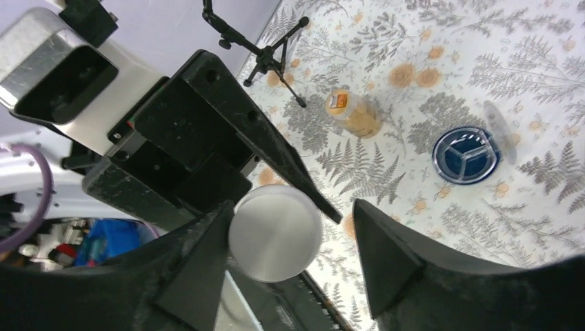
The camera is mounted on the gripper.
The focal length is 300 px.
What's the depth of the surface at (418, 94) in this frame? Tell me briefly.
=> It's 432 millimetres away.
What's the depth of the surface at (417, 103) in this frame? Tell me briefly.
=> It's 432 millimetres away.
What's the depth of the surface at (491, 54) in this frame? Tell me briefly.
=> It's 383 millimetres away.
